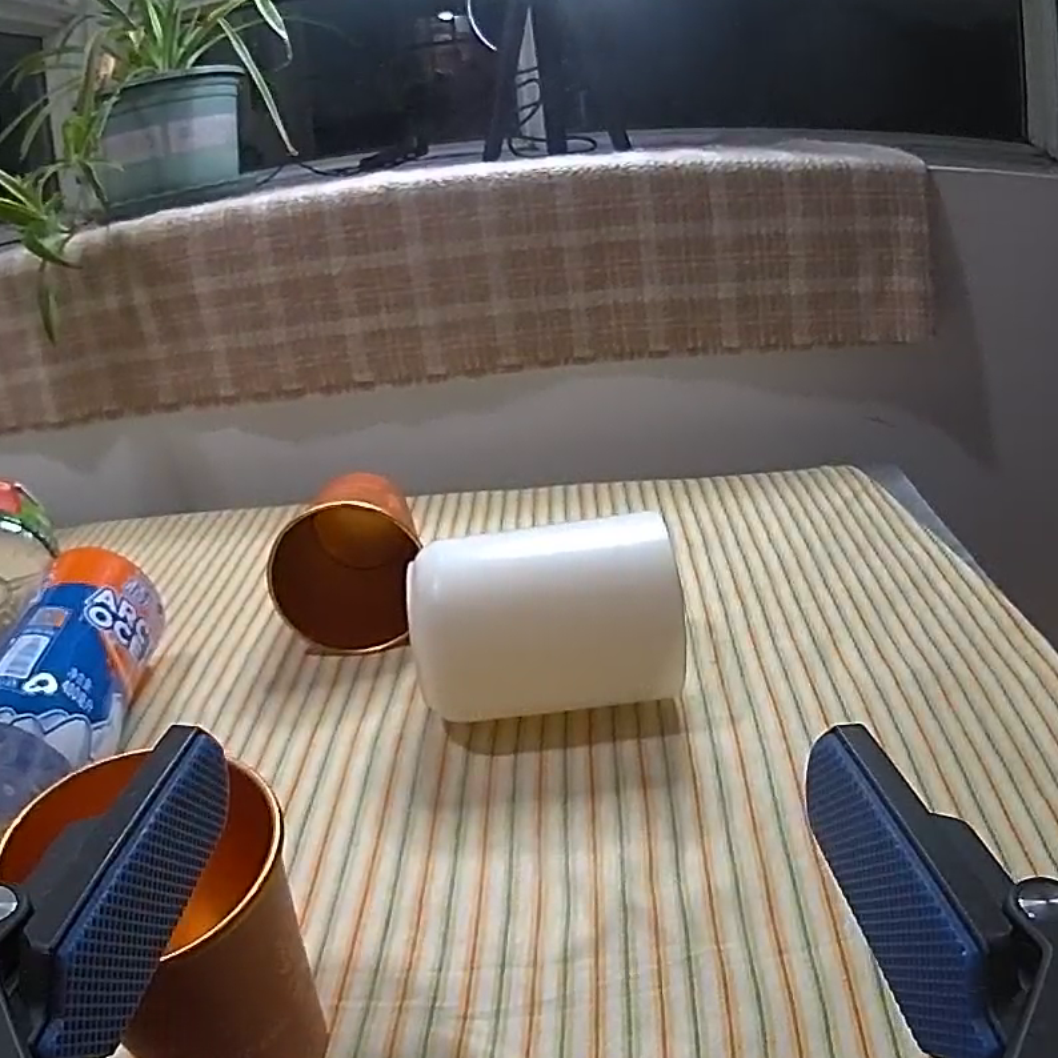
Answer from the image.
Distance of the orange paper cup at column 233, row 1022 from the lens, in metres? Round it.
approx. 0.14 metres

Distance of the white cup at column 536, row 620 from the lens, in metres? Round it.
approx. 0.28 metres

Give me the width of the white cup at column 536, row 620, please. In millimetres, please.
approx. 66 millimetres

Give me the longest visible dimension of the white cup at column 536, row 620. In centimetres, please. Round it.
approx. 9 centimetres

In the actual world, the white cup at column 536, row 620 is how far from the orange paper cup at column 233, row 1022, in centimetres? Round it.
approx. 17 centimetres

